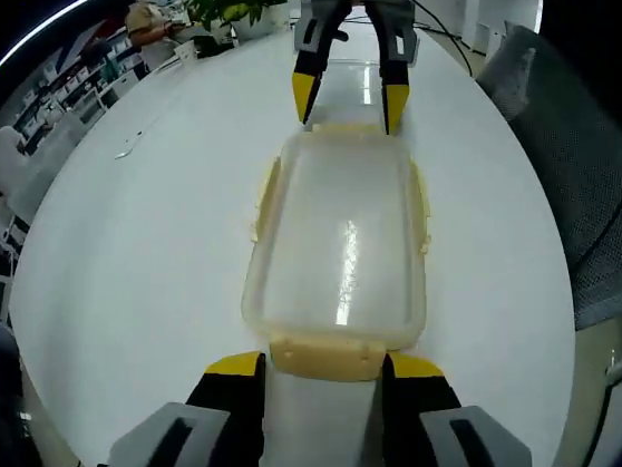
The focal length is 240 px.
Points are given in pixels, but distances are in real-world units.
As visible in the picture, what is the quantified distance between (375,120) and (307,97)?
0.082 metres

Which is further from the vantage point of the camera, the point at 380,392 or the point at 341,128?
the point at 341,128

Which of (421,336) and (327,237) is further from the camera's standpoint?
(327,237)

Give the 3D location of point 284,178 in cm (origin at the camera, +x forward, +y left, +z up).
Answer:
(18.8, 2.1, 4.4)

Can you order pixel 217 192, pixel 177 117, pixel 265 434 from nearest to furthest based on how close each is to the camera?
pixel 265 434
pixel 217 192
pixel 177 117

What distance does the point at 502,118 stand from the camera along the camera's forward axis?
22.1cm

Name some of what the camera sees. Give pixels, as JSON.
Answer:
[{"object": "white table", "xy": [117, 261]}]

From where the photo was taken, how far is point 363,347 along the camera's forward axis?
0.108 m

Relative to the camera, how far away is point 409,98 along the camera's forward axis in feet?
0.801

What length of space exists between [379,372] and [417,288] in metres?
0.056

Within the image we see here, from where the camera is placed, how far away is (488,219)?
150mm

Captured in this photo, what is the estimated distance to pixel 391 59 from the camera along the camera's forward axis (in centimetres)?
14.5

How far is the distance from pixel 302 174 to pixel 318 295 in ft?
0.330

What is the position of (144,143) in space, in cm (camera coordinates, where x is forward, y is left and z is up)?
(28.8, 26.8, 14.7)

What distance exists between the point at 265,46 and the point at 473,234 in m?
0.633

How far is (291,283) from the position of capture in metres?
0.145

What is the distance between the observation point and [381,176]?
0.178 meters

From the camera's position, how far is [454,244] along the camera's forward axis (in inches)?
5.68
